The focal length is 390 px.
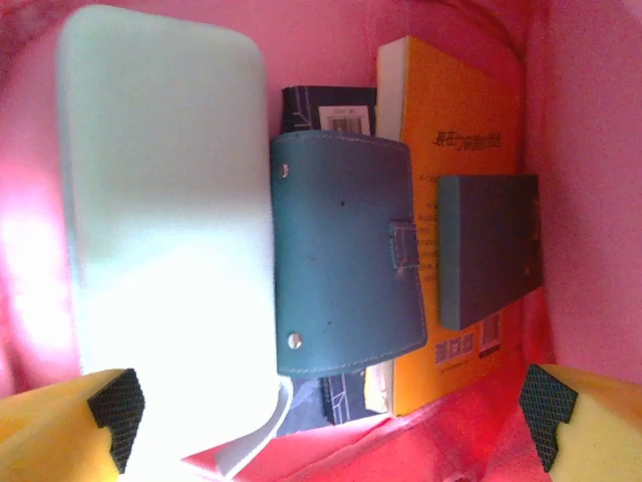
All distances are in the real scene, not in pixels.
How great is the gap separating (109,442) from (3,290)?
13.7 cm

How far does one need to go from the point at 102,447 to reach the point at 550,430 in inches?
3.70

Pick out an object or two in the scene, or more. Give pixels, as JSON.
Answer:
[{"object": "pale mint rectangular case", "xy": [166, 231]}, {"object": "teal leather snap wallet", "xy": [346, 252]}, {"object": "orange paperback book", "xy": [451, 132]}]

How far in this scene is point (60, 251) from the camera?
0.184m

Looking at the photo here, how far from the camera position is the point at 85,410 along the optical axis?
7.4 centimetres

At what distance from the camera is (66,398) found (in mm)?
74

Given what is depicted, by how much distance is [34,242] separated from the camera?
17.9cm

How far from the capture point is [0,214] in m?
0.172

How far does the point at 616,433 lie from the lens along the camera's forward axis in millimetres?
65

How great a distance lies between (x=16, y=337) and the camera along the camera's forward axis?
0.583ft

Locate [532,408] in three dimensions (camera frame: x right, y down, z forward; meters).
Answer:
(0.048, 0.039, 0.090)

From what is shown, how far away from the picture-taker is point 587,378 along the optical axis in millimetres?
80

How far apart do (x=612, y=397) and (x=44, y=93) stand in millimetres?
230

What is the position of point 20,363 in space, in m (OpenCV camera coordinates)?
(-0.141, 0.056, 0.179)
